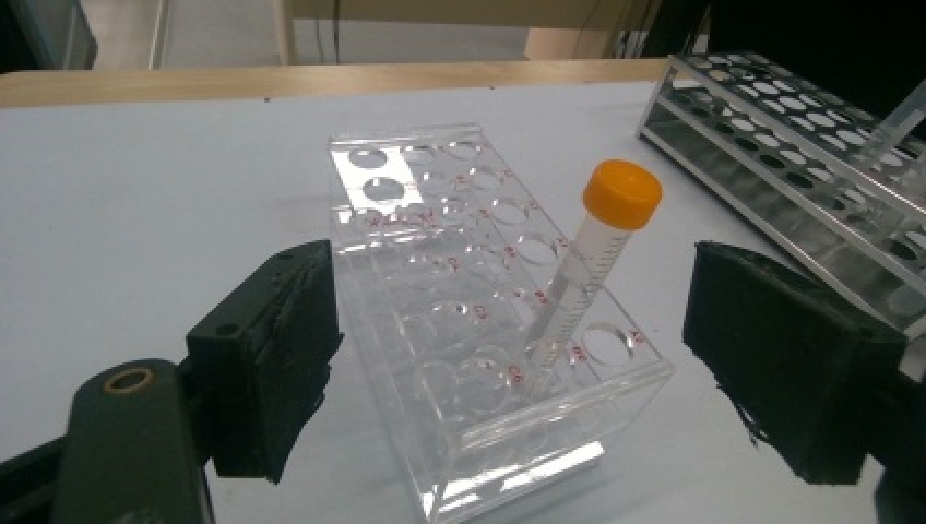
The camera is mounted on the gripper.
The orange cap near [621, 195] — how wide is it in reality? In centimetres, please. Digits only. 2.0
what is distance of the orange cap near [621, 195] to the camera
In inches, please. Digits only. 5.2
